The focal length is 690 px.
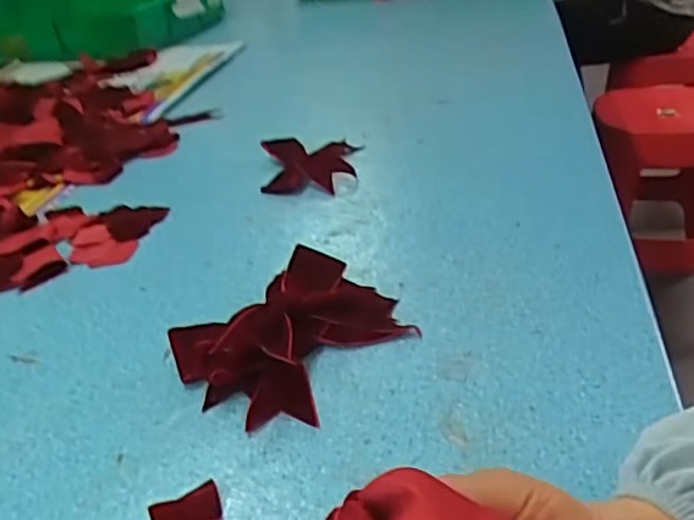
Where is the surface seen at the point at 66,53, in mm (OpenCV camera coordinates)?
(-480, -354, 1183)

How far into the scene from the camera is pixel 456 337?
0.444 m

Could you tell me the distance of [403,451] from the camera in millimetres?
367

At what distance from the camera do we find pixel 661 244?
4.582ft

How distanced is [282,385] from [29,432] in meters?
0.150

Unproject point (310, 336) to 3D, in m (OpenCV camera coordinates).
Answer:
(-0.023, 0.049, 0.444)

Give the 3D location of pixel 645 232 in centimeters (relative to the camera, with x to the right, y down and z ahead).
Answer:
(84.0, -7.7, 194.5)

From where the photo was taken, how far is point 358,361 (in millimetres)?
434

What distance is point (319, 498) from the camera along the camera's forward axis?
0.345 metres

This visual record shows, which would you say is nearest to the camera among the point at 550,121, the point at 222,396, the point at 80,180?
the point at 222,396

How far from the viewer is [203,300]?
1.685 ft

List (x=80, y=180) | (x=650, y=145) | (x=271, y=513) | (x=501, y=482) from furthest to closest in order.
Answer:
(x=650, y=145), (x=80, y=180), (x=271, y=513), (x=501, y=482)

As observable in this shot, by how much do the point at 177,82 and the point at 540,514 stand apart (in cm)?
98.6

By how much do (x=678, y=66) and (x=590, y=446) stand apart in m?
1.804

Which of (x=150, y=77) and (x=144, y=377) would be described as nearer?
(x=144, y=377)

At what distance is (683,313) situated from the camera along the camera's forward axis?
4.899 feet

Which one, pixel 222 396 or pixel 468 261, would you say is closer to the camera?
pixel 222 396

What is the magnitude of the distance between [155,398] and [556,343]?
0.249 meters

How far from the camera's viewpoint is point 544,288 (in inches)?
19.08

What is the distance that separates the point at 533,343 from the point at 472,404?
6.8 cm

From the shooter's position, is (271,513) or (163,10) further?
(163,10)

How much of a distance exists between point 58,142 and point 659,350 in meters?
0.644

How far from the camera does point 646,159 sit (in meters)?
1.514
